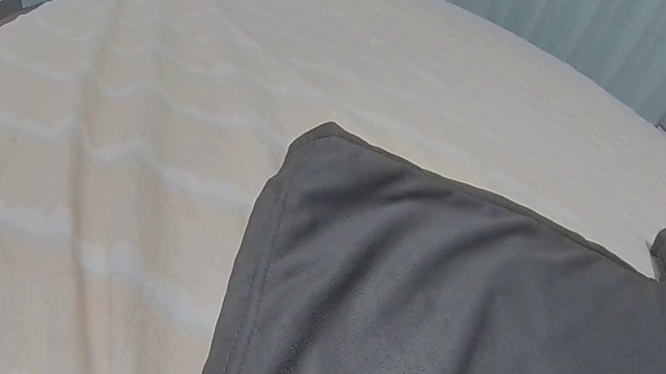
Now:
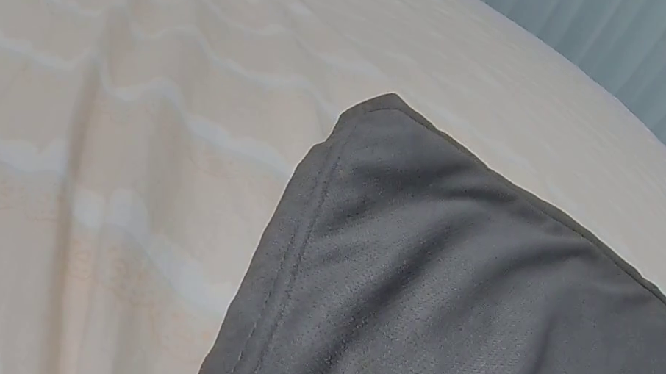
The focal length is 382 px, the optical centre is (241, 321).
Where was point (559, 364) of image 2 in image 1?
[498, 331]
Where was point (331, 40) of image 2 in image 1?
[277, 70]
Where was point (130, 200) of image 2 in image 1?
[127, 249]
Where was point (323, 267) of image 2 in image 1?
[284, 281]
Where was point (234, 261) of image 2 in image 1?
[214, 287]
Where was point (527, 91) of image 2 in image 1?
[469, 81]
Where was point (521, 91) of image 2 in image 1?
[463, 82]
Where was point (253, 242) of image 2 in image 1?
[227, 269]
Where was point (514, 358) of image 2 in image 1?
[454, 331]
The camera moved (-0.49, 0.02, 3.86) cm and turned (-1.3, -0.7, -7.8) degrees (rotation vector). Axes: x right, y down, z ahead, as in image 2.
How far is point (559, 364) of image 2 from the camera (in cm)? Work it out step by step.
Same point in image 1: (498, 331)
Lens distortion: too large to triangulate
Depth: about 14.1 cm
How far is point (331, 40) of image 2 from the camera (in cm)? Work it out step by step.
Same point in image 1: (277, 70)
Lens distortion: too large to triangulate
Depth: about 26.0 cm
